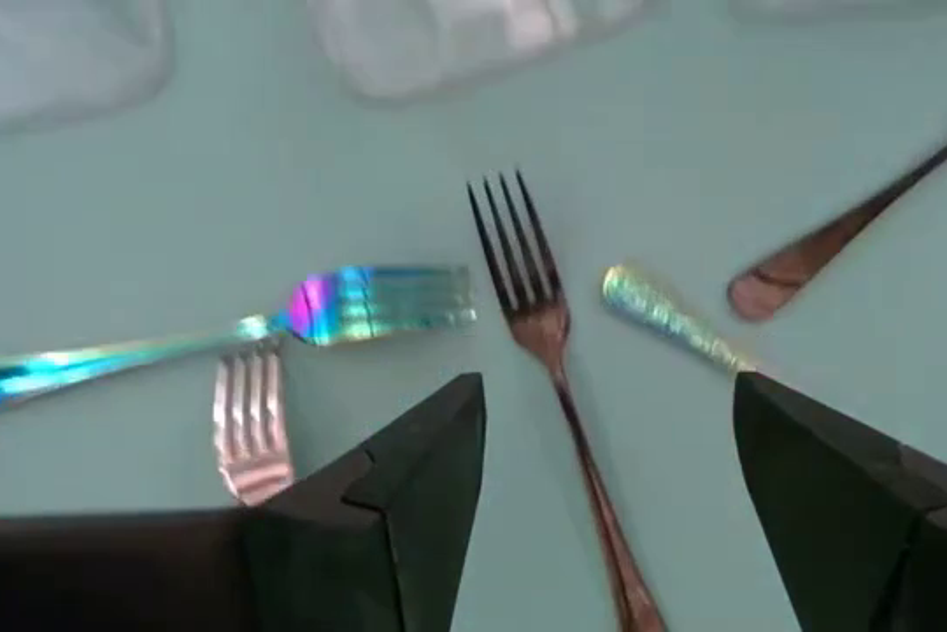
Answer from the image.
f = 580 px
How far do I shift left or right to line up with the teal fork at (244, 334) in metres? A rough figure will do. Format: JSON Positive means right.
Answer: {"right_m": -0.13}
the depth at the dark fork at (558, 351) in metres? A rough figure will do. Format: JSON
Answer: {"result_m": 0.22}
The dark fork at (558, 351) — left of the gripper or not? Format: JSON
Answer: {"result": true}
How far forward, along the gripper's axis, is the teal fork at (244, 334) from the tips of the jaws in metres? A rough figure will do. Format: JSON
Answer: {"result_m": 0.10}
